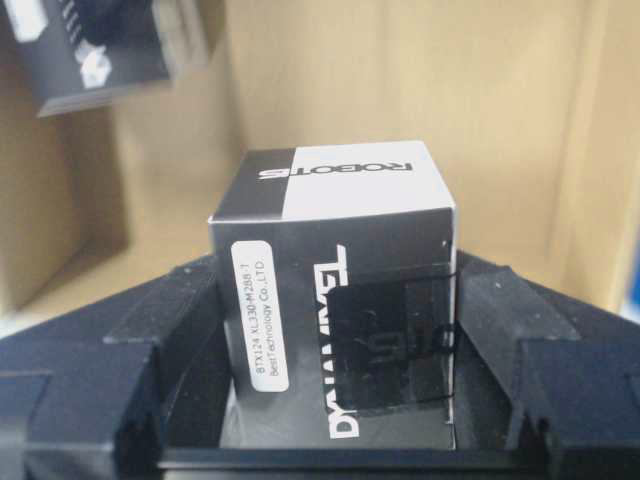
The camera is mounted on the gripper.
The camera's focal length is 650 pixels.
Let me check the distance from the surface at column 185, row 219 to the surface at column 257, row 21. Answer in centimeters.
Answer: About 9.1 cm
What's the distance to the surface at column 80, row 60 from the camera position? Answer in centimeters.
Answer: About 22.1 cm
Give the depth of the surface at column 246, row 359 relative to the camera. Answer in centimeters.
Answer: About 13.7 cm
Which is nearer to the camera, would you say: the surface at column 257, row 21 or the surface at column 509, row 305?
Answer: The surface at column 509, row 305
